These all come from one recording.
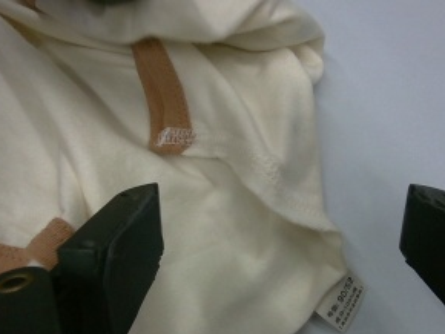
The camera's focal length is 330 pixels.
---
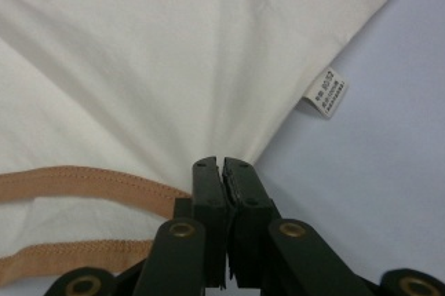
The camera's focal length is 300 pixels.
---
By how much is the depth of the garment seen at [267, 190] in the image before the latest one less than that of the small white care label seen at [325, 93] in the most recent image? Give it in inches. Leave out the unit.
1.3

